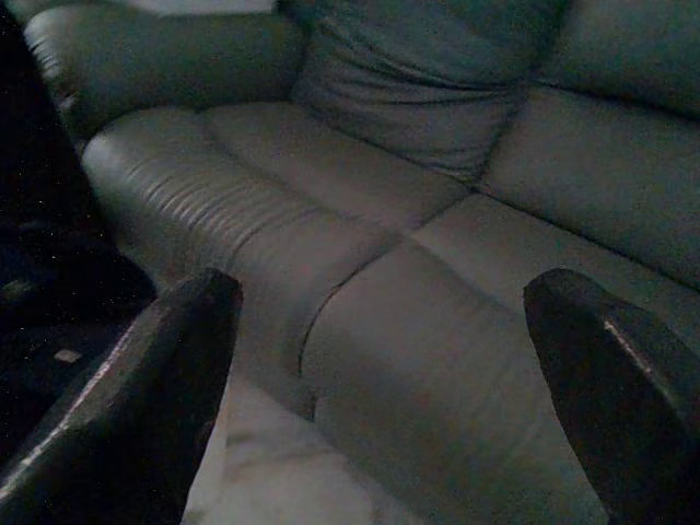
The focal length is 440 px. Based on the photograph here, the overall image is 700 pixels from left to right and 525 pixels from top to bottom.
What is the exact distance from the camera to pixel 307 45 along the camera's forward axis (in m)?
0.98

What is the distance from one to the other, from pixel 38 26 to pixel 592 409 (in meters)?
0.91

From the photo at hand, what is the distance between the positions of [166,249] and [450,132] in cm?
56.1

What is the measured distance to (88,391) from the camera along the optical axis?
60 millimetres

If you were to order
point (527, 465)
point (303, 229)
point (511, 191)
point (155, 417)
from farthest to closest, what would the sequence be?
point (511, 191), point (303, 229), point (527, 465), point (155, 417)

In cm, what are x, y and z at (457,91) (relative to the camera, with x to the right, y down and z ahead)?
(21.3, -31.9, 85.4)

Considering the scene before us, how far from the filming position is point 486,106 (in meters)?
0.85

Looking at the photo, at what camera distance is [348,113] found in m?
0.92

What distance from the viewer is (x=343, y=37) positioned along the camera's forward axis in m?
0.91

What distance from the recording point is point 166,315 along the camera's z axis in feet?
0.24

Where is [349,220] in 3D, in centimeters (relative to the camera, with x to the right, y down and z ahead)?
(0.2, -5.1, 63.5)

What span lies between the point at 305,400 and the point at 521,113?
0.66 m

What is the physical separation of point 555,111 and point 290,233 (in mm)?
563

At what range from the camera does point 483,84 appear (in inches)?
33.28

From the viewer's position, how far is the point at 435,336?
0.49 meters

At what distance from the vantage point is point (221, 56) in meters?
0.87

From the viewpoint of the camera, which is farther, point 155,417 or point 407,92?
point 407,92

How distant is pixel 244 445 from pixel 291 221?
1.413ft

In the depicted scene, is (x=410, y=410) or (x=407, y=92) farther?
(x=407, y=92)

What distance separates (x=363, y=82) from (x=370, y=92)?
0.03 m

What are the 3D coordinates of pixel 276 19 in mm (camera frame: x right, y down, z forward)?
(-158, -522, 970)

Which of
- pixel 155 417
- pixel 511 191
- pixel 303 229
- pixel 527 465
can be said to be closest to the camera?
pixel 155 417

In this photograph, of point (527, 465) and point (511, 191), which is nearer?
point (527, 465)
